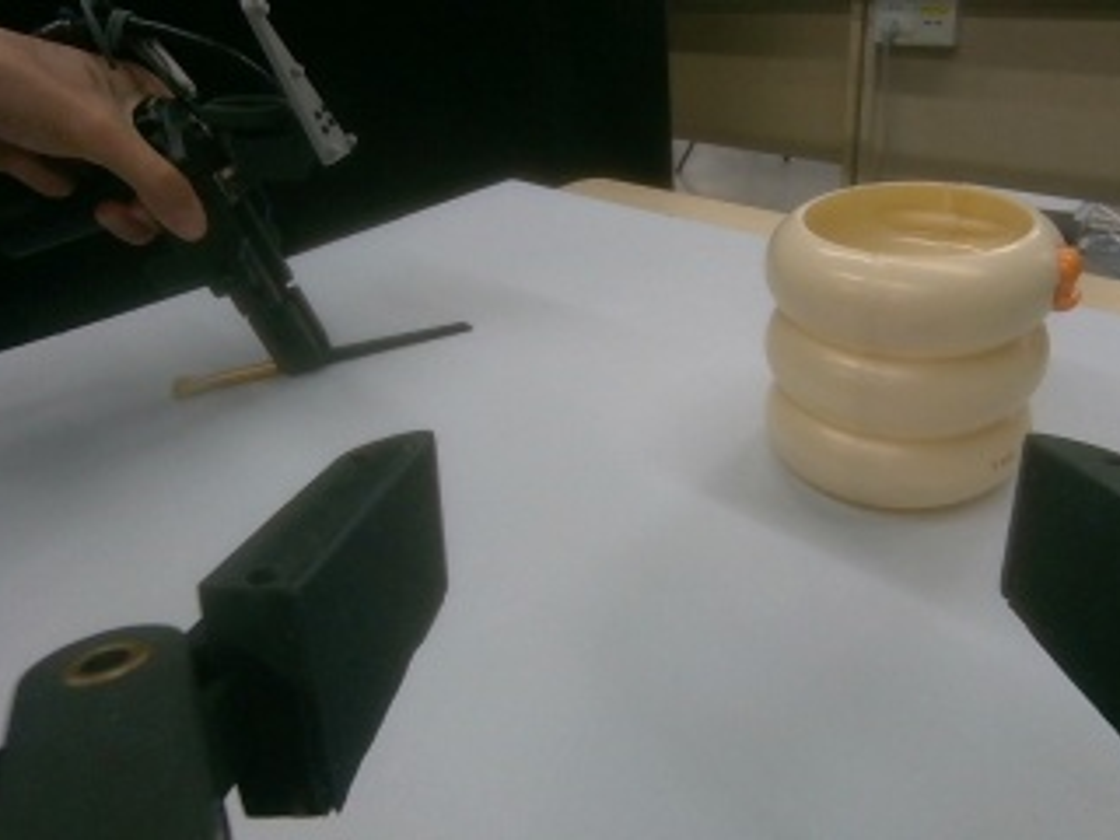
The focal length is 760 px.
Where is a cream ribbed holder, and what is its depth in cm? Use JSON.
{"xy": [925, 271], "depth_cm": 23.4}
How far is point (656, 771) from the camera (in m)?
0.208
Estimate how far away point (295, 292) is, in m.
0.404
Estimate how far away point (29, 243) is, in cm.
35.7
